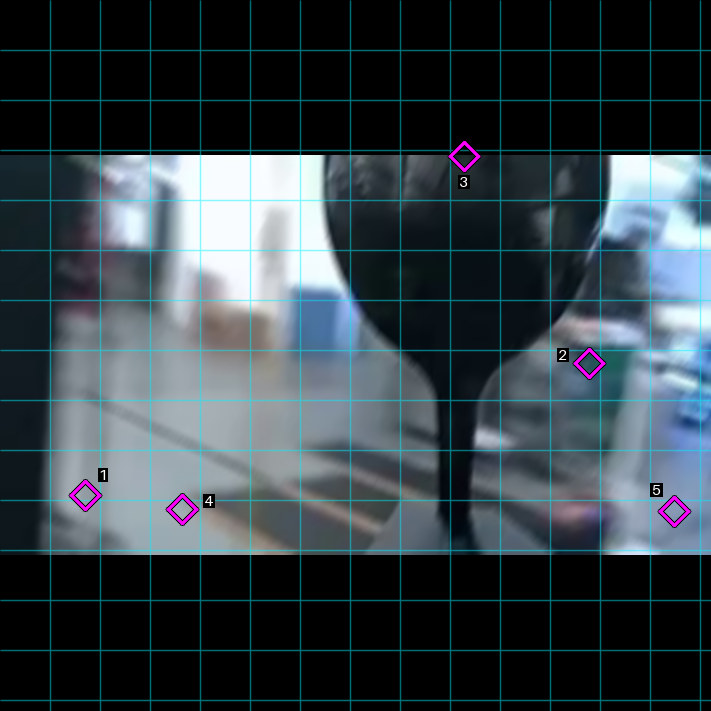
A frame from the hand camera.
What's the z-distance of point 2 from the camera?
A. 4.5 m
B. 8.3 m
A
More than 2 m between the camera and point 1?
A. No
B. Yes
B
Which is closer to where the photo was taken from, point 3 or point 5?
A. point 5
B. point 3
B
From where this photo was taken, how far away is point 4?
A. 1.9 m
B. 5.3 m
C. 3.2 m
C
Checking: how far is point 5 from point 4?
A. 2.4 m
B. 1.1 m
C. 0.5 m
A
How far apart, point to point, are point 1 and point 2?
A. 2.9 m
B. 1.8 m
A
